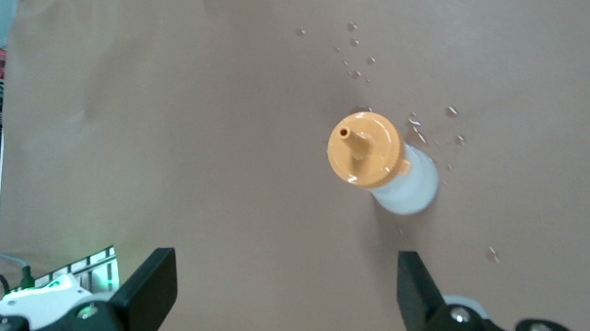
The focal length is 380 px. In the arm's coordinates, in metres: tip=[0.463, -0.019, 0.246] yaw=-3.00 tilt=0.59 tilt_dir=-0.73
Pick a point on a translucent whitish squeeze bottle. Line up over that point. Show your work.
Translucent whitish squeeze bottle: at (369, 155)
Spot straight below the gripper: (401, 249)
Gap right in the picture ≈ 0.014 m (measured parallel to the ground, though from here the point appears left of the landing spot)
Gap up in the picture ≈ 0.064 m
Picture right, in the arm's axes = (cos(yaw), sin(yaw)) = (cos(-3.00), sin(-3.00)) = (-0.990, -0.141)
Picture up, in the arm's axes = (-sin(yaw), cos(yaw)) = (0.141, -0.990)
Move = gap right × picture right + gap up × picture up = 0.014 × (-0.990, -0.141) + 0.064 × (0.141, -0.990) = (-0.005, -0.065) m
Target = tip + move = (0.463, -0.019) + (-0.005, -0.065) = (0.458, -0.084) m
Distance to move = √((-0.005)² + (-0.065)²) = 0.065 m
Lined up before the move (within 0.02 m)? 0.065 ≥ 0.02, so no
